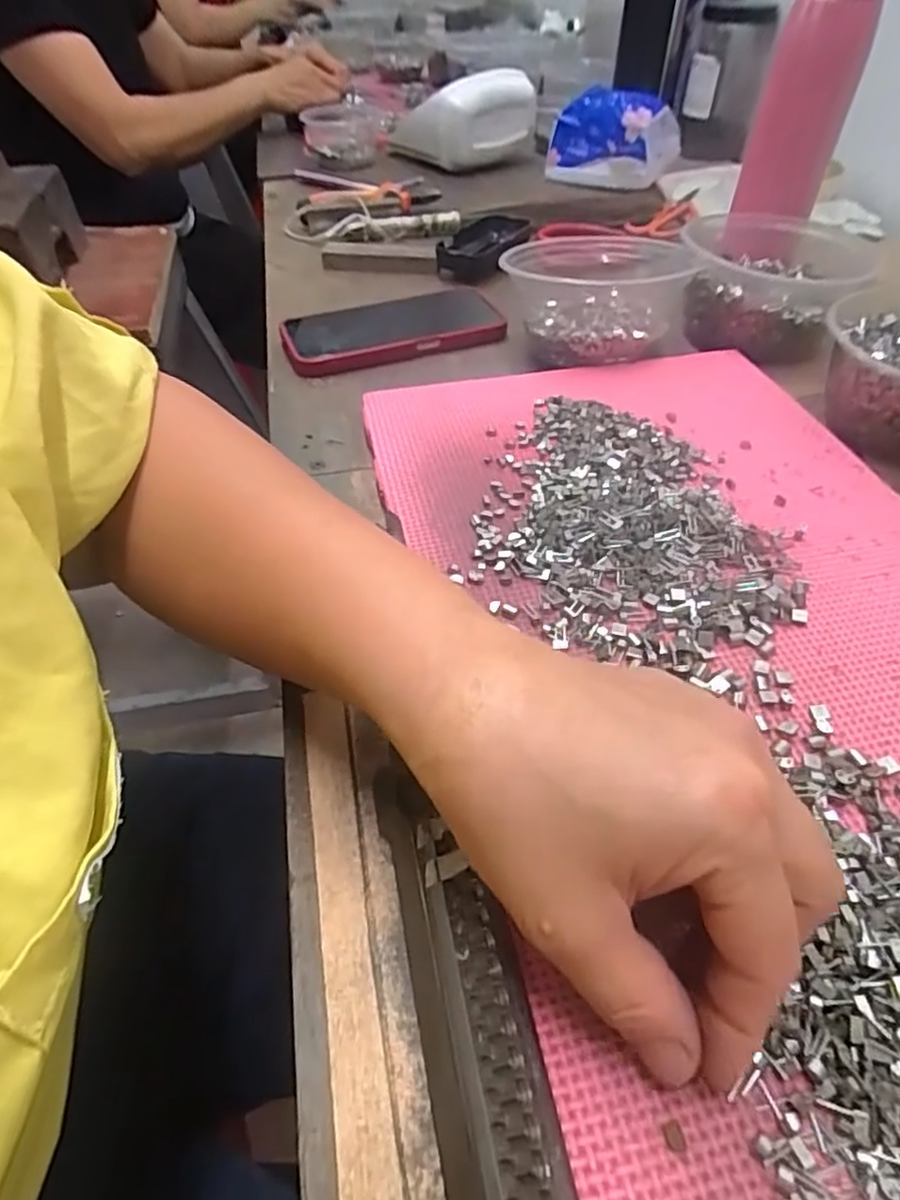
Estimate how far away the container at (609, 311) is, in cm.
47.5
